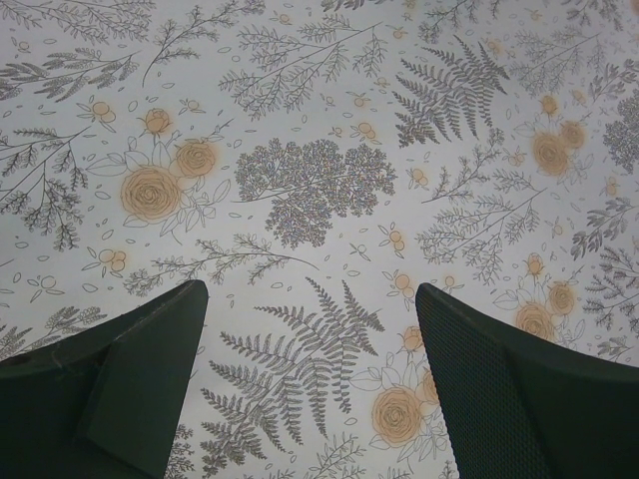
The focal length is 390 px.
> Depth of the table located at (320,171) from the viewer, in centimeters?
About 31.0 centimeters.
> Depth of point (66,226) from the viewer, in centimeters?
About 25.3 centimeters.
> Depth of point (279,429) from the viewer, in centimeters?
About 26.0 centimeters.
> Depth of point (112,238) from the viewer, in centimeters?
About 25.9 centimeters.
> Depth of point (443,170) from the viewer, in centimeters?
About 34.2 centimeters.
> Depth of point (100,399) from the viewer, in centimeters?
About 7.7 centimeters.
